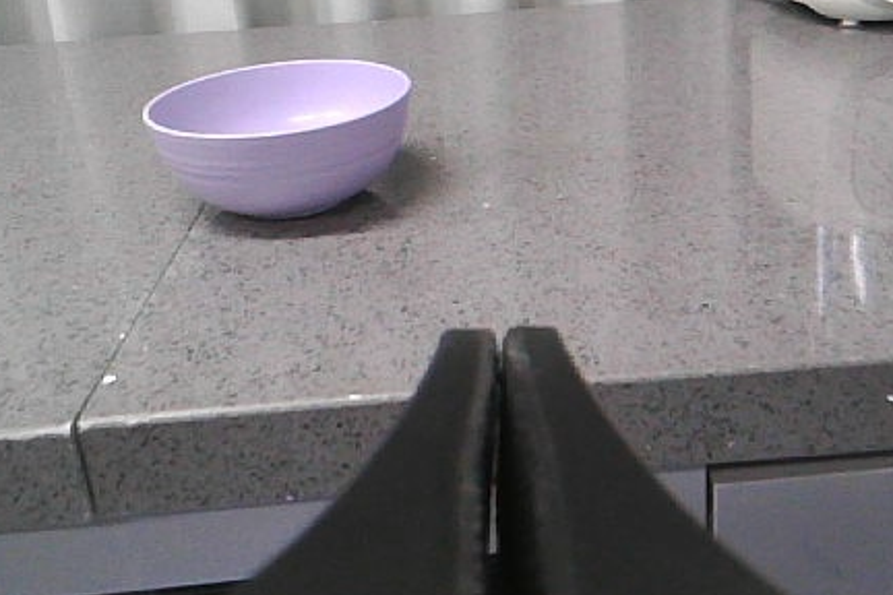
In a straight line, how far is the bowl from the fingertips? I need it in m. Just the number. 0.366
